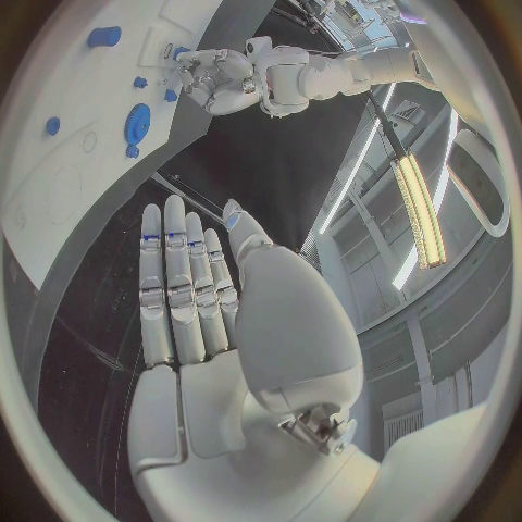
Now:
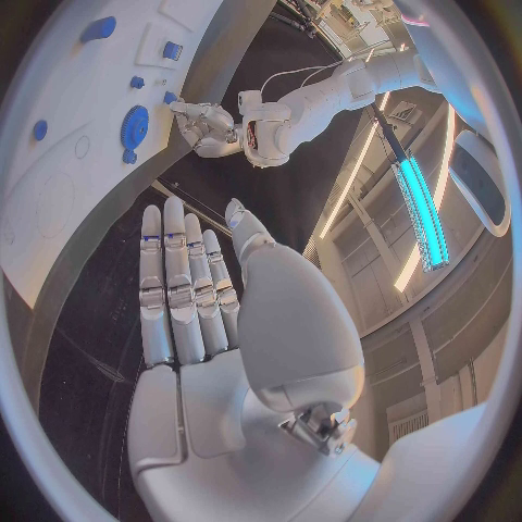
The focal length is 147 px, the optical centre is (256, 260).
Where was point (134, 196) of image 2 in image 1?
[136, 188]
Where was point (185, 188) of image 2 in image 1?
[186, 181]
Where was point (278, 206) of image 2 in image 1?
[278, 200]
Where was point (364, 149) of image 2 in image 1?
[366, 146]
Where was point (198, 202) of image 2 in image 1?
[199, 196]
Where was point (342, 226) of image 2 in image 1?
[341, 223]
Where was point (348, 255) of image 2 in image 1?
[347, 251]
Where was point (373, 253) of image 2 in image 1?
[372, 251]
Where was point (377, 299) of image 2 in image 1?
[375, 297]
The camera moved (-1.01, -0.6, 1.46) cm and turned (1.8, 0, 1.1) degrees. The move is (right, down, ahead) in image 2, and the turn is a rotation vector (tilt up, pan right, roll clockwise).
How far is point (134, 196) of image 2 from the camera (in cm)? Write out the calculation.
Match in image 1: (136, 188)
Lens distortion: too large to triangulate
Estimated depth ≈ 24.8 cm
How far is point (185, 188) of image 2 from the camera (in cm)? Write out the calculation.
Match in image 1: (186, 181)
Lens distortion: too large to triangulate
Estimated depth ≈ 94.2 cm
